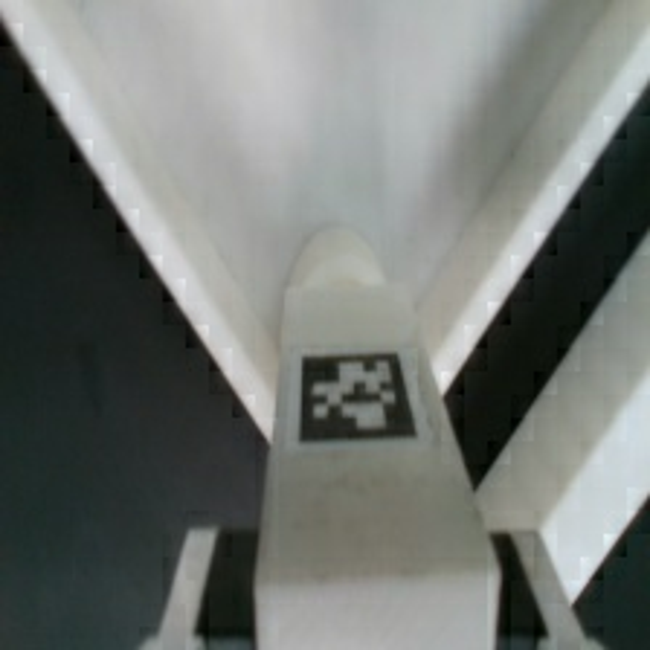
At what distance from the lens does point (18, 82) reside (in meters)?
0.14

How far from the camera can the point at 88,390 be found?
154 mm

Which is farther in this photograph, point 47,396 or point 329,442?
point 47,396

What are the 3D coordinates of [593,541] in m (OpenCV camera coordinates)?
(0.082, 0.039, 0.142)

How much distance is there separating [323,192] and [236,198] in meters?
0.03

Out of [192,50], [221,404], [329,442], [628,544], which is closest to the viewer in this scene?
[329,442]

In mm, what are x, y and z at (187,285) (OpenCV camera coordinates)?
(-38, -5, 122)

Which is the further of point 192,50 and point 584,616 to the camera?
point 584,616

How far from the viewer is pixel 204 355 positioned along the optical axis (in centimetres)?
15.5

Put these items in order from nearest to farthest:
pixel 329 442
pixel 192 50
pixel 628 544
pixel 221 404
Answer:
1. pixel 329 442
2. pixel 192 50
3. pixel 221 404
4. pixel 628 544

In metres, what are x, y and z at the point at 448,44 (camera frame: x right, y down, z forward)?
(0.037, -0.048, 0.142)

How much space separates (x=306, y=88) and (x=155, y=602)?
117 millimetres

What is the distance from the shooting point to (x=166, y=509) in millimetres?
163

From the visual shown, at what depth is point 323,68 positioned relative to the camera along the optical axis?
0.14 m

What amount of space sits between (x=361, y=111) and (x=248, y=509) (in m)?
0.09

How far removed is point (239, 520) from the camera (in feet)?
0.54

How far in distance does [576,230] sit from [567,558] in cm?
6.1

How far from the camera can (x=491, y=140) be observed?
0.15 m

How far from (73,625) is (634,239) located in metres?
0.21

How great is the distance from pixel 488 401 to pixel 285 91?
0.09 metres

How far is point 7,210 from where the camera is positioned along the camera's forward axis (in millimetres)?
142

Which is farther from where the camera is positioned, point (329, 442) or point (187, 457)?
point (187, 457)

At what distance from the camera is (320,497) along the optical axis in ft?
0.23
